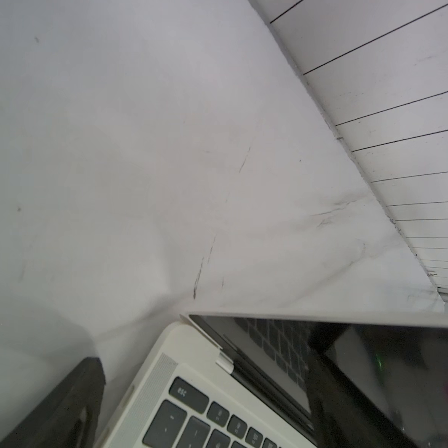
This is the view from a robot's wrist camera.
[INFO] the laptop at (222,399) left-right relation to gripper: right
